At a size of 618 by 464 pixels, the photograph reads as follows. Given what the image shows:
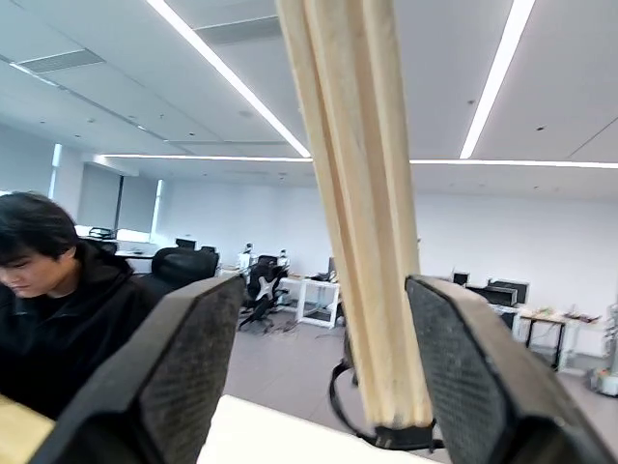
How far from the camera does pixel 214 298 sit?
0.077 m

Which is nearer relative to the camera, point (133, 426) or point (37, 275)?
point (133, 426)

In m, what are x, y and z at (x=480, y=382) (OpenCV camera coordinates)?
(0.032, 0.025, 0.057)

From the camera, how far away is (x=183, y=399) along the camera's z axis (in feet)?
0.210

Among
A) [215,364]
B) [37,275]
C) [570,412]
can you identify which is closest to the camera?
[570,412]

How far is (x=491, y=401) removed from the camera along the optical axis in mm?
54

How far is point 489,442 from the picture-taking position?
0.055 m

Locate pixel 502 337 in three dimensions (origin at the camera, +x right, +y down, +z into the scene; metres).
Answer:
(0.038, 0.017, 0.061)

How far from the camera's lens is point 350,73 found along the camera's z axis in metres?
0.144

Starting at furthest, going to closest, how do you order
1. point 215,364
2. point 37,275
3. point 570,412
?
point 37,275, point 215,364, point 570,412

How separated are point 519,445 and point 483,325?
0.87 inches

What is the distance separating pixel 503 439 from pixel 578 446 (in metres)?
0.011

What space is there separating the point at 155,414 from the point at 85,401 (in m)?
0.012

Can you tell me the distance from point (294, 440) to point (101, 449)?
68.3cm

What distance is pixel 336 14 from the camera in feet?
0.456

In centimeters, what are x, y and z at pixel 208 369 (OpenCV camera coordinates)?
(-2.8, 3.0, 7.5)

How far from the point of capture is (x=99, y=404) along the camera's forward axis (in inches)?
1.93

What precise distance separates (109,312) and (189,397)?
86.9 centimetres

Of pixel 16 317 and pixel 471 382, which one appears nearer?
pixel 471 382

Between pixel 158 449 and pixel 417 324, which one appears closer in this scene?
pixel 158 449

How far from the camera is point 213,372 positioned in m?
0.078

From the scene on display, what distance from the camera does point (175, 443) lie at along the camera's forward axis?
6.0 cm

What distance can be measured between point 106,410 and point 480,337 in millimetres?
70
